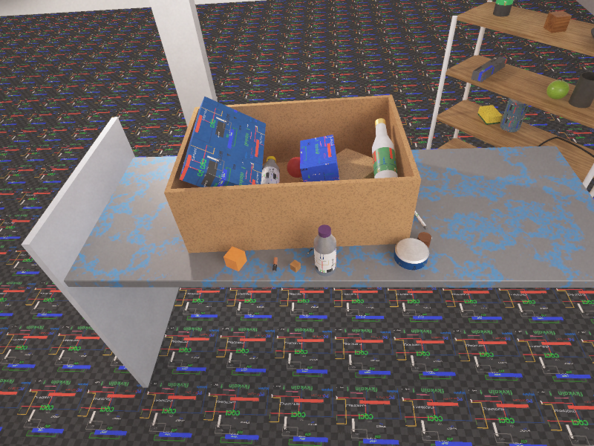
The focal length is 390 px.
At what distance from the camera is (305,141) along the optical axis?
3.709 ft

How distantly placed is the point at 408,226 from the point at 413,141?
1.683m

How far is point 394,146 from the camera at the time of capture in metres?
1.119

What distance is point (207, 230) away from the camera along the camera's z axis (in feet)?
3.366

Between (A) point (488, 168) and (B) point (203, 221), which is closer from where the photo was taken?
(B) point (203, 221)

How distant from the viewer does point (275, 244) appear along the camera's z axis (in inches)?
41.92

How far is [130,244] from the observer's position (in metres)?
1.127

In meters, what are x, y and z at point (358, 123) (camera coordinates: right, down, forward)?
(0.195, -0.311, 1.240)

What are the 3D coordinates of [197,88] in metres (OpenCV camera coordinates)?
(-0.632, -0.853, 2.501)

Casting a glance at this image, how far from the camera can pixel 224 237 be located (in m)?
1.044

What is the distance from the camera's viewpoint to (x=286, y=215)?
0.987m

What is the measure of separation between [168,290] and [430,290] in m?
1.152

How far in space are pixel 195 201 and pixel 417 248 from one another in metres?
0.564

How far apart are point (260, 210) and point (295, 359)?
82.5cm

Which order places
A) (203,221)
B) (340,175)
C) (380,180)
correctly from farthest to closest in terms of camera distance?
(340,175), (203,221), (380,180)

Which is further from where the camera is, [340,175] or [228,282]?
[340,175]

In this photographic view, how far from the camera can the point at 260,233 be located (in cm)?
103.2

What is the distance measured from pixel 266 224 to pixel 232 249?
0.382 feet

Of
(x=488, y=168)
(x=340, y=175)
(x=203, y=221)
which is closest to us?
(x=203, y=221)

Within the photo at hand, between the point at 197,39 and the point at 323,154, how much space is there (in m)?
1.649

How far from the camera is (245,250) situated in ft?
3.545

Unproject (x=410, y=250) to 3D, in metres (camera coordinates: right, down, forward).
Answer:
(0.286, 0.070, 0.996)
